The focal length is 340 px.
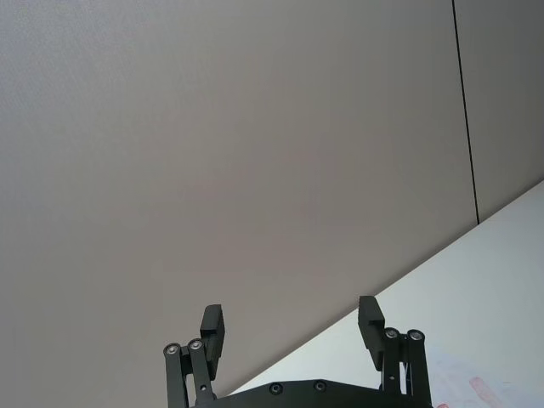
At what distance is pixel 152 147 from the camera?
0.964ft

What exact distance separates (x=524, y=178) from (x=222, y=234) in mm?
603

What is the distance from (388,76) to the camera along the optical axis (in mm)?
423

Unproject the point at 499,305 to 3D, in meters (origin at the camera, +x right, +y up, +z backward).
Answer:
(0.254, -0.120, -0.373)

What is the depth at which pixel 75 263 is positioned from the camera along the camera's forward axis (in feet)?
0.900

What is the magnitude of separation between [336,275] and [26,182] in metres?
0.333

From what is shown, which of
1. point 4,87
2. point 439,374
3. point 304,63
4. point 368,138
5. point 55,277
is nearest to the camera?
point 4,87

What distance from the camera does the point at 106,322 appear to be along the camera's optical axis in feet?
0.956

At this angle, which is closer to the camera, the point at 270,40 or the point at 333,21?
the point at 270,40

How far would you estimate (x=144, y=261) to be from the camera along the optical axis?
302mm

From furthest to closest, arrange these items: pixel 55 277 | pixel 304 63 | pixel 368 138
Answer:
pixel 368 138 > pixel 304 63 > pixel 55 277

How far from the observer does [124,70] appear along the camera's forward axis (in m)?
0.275

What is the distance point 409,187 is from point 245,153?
0.842ft

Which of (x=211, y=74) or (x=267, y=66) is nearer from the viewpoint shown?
(x=211, y=74)

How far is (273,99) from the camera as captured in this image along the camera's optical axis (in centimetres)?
34.7

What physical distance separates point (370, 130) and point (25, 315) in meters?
0.396

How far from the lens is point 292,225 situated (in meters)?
0.378

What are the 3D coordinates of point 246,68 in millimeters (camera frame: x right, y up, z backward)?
(-27, 128, -328)

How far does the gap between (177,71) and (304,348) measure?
1.063 ft

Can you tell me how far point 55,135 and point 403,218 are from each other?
41.8cm

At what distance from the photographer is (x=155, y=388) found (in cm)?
31.9

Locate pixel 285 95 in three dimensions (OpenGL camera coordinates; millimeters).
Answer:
(12, 109, -353)

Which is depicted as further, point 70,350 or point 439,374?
point 439,374
